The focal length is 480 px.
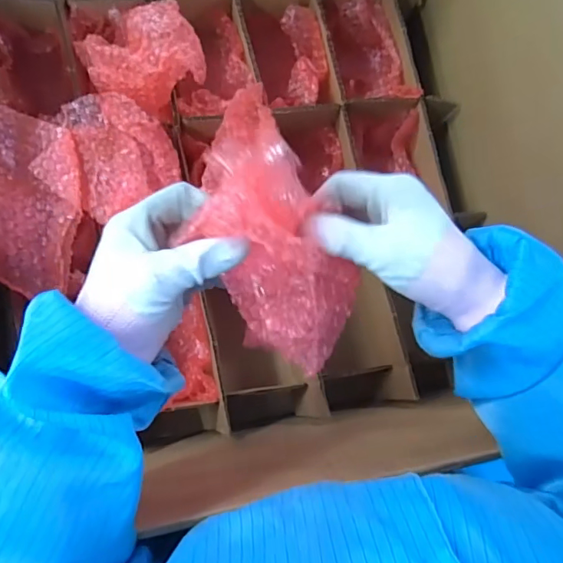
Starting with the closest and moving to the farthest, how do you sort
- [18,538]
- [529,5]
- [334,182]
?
[18,538], [334,182], [529,5]

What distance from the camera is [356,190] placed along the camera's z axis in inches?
11.16

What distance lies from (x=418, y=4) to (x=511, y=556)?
0.601 m

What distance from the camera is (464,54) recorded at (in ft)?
1.698

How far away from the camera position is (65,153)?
44.3 cm

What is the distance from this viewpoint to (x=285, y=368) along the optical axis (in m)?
0.545

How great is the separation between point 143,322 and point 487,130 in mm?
430

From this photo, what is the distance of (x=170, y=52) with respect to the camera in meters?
0.428

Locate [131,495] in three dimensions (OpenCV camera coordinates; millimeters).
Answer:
(-80, 115, 261)

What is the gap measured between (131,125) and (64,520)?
13.41 inches

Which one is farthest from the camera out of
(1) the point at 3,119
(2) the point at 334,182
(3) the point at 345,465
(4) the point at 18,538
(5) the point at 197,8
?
(5) the point at 197,8

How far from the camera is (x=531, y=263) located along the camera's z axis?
0.252 meters

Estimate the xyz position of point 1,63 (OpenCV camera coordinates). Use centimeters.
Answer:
(-31.0, -24.2, 53.1)

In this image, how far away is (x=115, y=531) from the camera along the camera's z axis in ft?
0.842

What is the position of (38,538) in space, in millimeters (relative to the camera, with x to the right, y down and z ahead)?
(-116, 123, 233)

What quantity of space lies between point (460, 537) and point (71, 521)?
18.2 centimetres

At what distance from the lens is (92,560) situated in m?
0.249

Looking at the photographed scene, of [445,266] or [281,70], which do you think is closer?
[445,266]

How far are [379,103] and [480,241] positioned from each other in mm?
298

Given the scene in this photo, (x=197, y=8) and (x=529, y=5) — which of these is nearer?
(x=529, y=5)

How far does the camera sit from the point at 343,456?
1.181ft

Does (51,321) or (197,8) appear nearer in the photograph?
(51,321)

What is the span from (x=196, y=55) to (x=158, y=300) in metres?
0.291
